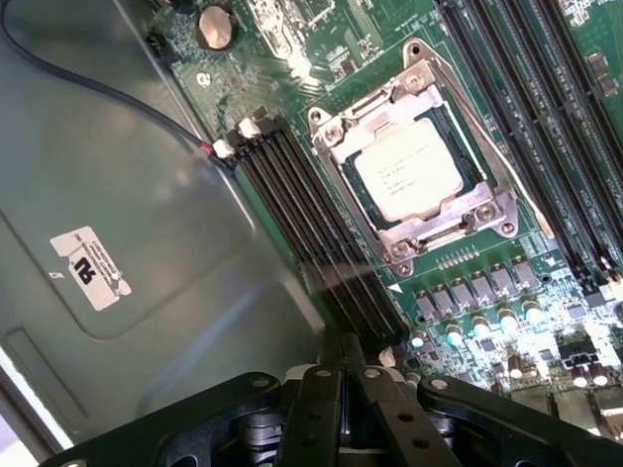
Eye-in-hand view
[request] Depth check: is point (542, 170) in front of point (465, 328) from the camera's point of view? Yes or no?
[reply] yes
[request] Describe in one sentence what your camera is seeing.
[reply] A black gripper is positioned over a green circuit board with a processor in its socket and long black memory slots on either side, next to a bare grey metal panel with a torn white sticker.
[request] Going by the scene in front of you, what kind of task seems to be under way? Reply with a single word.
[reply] Assembly
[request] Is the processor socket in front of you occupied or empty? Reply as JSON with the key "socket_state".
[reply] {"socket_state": "occupied"}
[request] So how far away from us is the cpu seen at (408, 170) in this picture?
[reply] Roughly 0.190 meters from the viewpoint.
